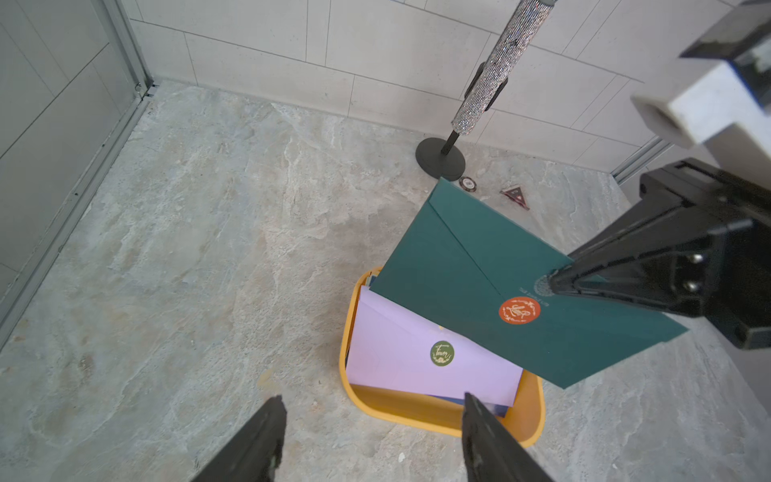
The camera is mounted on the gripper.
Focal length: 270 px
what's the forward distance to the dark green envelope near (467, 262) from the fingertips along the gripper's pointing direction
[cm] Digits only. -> 11.5
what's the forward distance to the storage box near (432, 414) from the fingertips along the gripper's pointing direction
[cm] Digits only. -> 13.5
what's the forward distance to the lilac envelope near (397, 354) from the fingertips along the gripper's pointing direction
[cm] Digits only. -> 16.7
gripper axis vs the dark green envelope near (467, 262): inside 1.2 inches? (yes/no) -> no
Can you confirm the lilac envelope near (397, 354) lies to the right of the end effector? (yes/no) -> yes
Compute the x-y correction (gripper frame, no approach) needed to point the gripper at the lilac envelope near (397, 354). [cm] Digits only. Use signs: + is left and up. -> -2.6, -15.3
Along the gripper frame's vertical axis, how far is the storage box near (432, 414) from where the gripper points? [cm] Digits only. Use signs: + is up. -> -20.8
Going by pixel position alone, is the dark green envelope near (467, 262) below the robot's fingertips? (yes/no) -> no
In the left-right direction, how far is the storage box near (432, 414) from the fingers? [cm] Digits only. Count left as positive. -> -6.5
